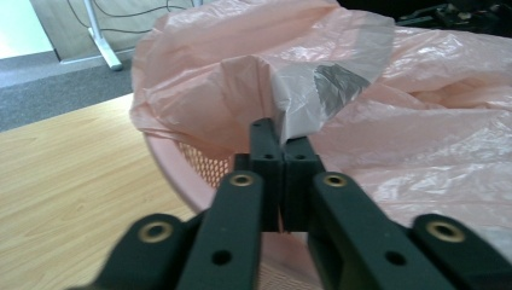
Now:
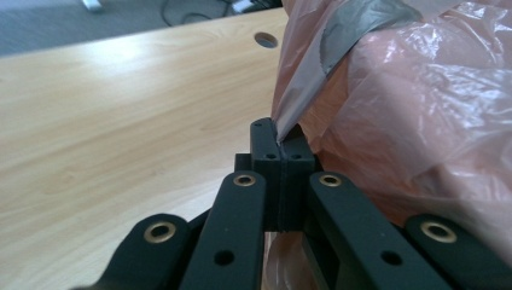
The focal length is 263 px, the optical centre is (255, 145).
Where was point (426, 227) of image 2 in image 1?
on the gripper
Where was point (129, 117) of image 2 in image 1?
[128, 158]
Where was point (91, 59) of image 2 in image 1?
[101, 115]
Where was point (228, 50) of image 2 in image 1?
hidden
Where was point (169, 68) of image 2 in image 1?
hidden
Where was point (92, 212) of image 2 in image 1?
[96, 232]
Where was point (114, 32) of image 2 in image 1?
[132, 84]
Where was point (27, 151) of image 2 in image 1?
[51, 189]
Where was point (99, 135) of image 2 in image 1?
[104, 174]
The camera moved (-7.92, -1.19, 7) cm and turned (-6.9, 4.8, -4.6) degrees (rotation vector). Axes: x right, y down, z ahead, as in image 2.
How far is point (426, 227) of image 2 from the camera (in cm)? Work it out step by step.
Same point in image 1: it moves with the camera, so can't triangulate
Depth ≈ 6.2 cm
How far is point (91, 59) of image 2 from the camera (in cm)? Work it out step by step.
Same point in image 1: (101, 115)
Lens distortion: small
Corrected for the turn = (101, 115) rotated by (6.9, -4.8, 4.6) degrees = (70, 65)
Disparity in x = 70 - 91 = -21 px
Pixels from centre = 70 - 255 = -185 px
Depth = (focal length · move right - pixels from centre · move ahead) / disparity = (263 · (-7.92) - (-185) · 7) / (-21) = (-2082.96 - (-1295)) / (-21) = -787.96 / (-21) = 37.5 cm
